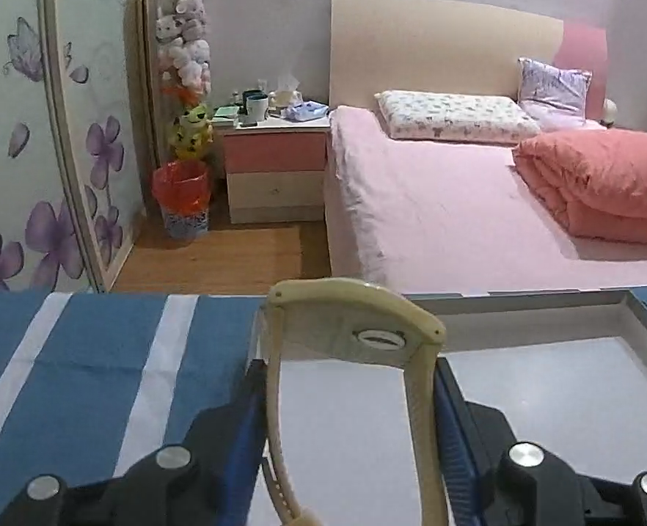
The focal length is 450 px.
**Distance of the spot at [521, 47] from the lens? Give it in m. Answer in a sentence.**
That's 1.88 metres.

**Which is closer to the camera if you compare the spot at [354, 351] and the spot at [519, 113]? Tell me briefly.**
The spot at [354, 351].

**Please tell me whether the spot at [238, 102] or the spot at [414, 213] is farther from the camera. Answer in a sentence.**
The spot at [238, 102], it's more distant.

**In this picture, how far from the camera is the spot at [564, 87]? Give it in m. Answer in a sentence.**
It's about 1.86 metres away.

